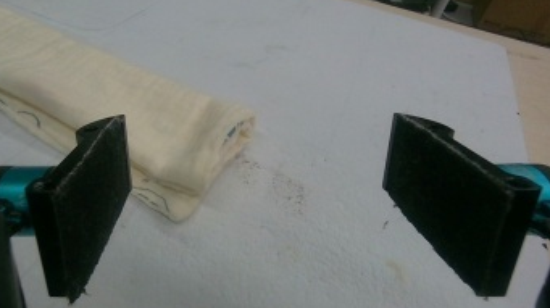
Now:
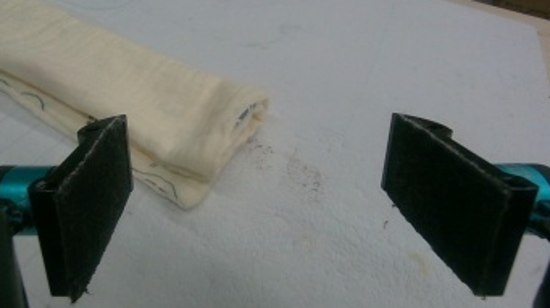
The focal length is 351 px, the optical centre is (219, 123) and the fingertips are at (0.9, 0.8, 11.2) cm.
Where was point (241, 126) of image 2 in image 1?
[229, 143]
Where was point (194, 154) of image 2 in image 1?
[185, 169]
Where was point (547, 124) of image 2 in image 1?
[515, 139]
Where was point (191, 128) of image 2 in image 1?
[182, 145]
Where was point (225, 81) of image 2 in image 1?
[214, 100]
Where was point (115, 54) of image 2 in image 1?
[109, 73]
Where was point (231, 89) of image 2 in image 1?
[220, 108]
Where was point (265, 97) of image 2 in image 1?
[252, 115]
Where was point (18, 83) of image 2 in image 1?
[15, 101]
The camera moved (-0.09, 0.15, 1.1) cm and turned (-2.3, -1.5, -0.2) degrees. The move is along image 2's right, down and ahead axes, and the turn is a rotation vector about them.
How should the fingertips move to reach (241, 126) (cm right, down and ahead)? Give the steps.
Match in image 1: (229, 143)
Lens distortion: small
Without the rotation = (229, 143) rotated by (2.3, 1.5, 0.2) degrees = (238, 129)
Disparity in x = 238 − 241 = -3 px, too small to triangulate
Estimated depth ≈ 18.3 cm
Right of the camera = (x − centre x) × depth / focal length = (241 − 219) × 18.3 / 351 = 1.1 cm
Down from the camera = (y − centre y) × depth / focal length = (126 − 123) × 18.3 / 351 = 0.2 cm
From the fingertips = (right, down, depth) − fingertips = (1.1, 0.2, 18.3) − (0.9, 0.8, 11.2) = (0.2, -0.6, 7.1) cm
Between the fingers? no
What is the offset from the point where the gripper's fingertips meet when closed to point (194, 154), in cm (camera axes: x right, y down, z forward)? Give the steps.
Match in image 1: (185, 169)
Lens distortion: small
Without the rotation = (185, 169) rotated by (2.3, 1.5, 0.2) degrees = (194, 155)
Disparity in y = 155 − 154 = 1 px, too small to triangulate
Estimated depth ≈ 16.9 cm
Right of the camera = (x − centre x) × depth / focal length = (194 − 219) × 16.9 / 351 = -1.2 cm
Down from the camera = (y − centre y) × depth / focal length = (154 − 123) × 16.9 / 351 = 1.5 cm
From the fingertips = (right, down, depth) − fingertips = (-1.2, 1.5, 16.9) − (0.9, 0.8, 11.2) = (-2.1, 0.7, 5.7) cm
Between the fingers? no
